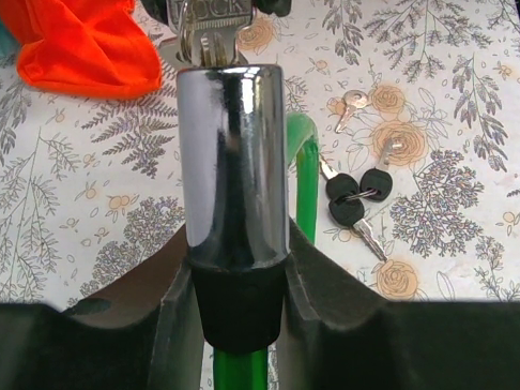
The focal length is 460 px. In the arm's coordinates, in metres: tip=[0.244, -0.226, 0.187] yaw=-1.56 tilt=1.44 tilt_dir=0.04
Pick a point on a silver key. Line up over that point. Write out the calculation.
Silver key: at (362, 228)
Spot straight below the gripper: (242, 217)
Offset right in the image ≈ 0.052 m
Offset up in the image ≈ 0.066 m (as if seen from straight overhead; perspective puts the point's pixel below the landing spot)
Image right, in the arm's axes = (cos(yaw), sin(yaw)) = (cos(-1.56), sin(-1.56)) = (0.011, -1.000)
Image up, in the arm's axes = (-sin(yaw), cos(yaw)) = (1.000, 0.011)
Move = offset right · image right + offset up · image up = 0.052 · (0.011, -1.000) + 0.066 · (1.000, 0.011) = (0.067, -0.051) m
Goal = tip + move = (0.244, -0.226) + (0.067, -0.051) = (0.311, -0.277) m
Distance to move = √(0.067² + (-0.051)²) = 0.084 m
Lined up before moving (within 0.02 m)? 0.084 ≥ 0.02, so no
